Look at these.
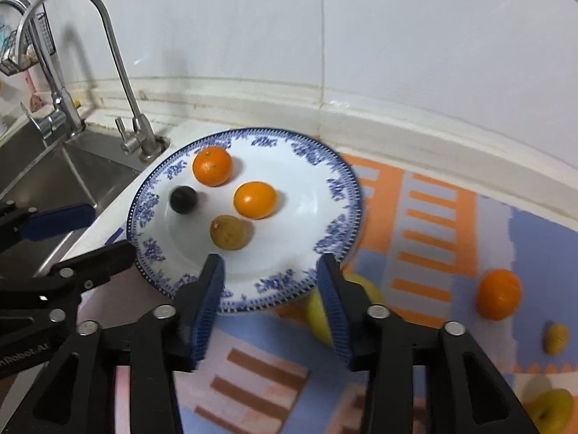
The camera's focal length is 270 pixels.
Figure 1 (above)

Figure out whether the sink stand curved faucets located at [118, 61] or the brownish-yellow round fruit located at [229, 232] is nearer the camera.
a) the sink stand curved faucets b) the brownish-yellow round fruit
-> b) the brownish-yellow round fruit
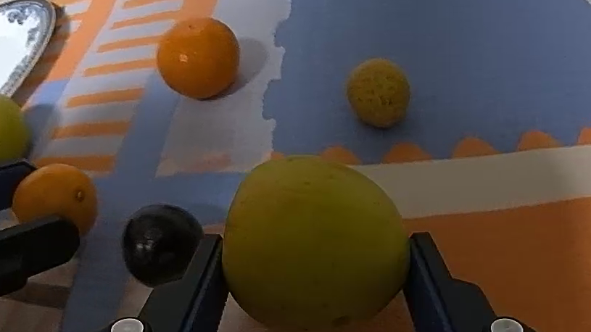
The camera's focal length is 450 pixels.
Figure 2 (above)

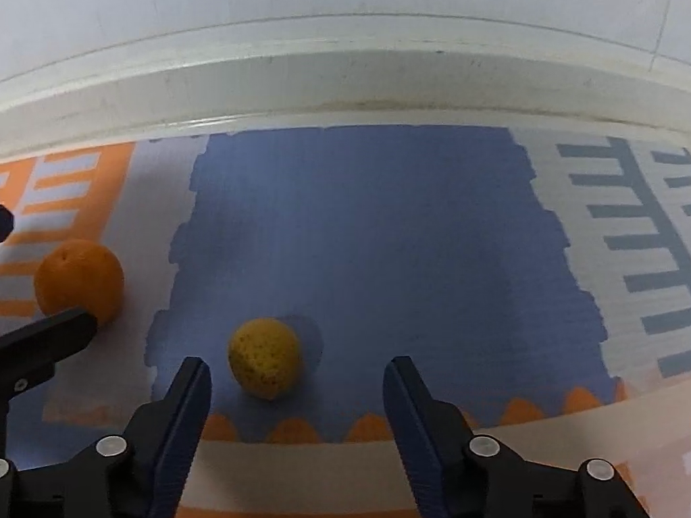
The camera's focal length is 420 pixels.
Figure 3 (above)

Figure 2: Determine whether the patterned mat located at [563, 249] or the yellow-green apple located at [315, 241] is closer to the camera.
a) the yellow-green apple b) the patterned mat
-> a) the yellow-green apple
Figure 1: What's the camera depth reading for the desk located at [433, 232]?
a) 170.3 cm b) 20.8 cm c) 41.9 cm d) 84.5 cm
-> b) 20.8 cm
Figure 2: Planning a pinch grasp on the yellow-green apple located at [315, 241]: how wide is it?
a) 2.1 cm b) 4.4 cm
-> b) 4.4 cm
